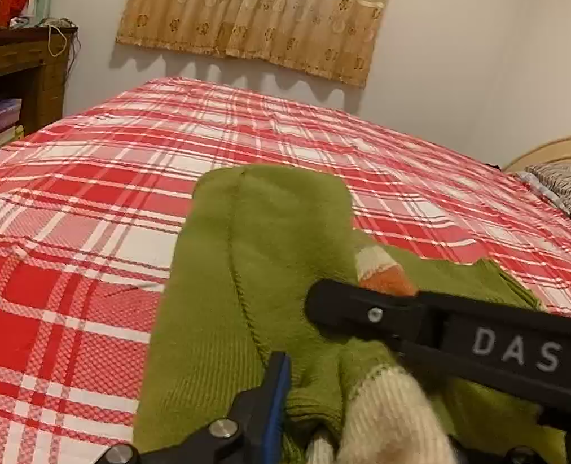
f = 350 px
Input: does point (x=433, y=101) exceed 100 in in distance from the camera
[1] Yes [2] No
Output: 2
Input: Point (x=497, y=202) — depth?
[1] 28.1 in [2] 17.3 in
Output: 1
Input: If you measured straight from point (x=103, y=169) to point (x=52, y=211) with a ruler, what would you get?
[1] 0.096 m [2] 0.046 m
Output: 1
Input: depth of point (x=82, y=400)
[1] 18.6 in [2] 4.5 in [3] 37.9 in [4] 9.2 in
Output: 2
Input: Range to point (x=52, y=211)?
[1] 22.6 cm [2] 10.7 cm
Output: 1
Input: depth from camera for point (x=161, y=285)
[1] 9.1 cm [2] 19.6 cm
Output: 2
